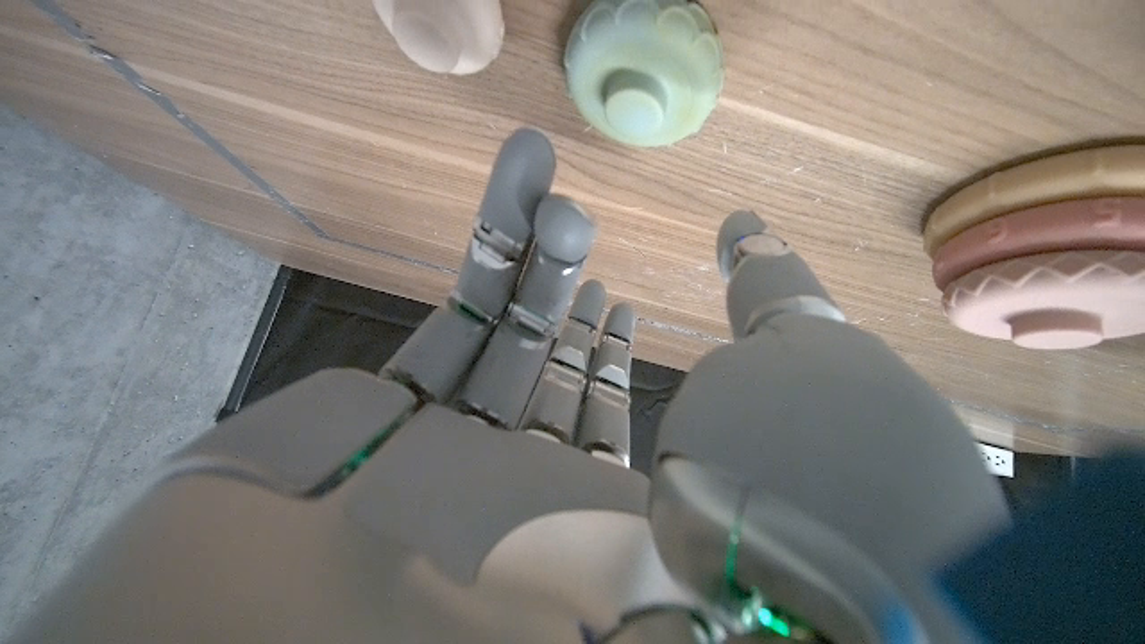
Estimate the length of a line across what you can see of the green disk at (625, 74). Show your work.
Actual size ≈ 6.1 cm
Opposite edges: (566, 74), (723, 74)
Size in the image = 723 − 566 = 157 px
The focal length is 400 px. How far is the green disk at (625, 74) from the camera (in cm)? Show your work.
Distance = focal length × actual size ÷ size in the image = 400 × 6.1 ÷ 157 = 15.5 cm
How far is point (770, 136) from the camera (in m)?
0.191
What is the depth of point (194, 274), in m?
0.602
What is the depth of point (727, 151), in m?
0.206
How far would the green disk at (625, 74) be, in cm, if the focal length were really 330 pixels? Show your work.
Distance = focal length × actual size ÷ size in the image = 330 × 6.1 ÷ 157 = 12.8 cm
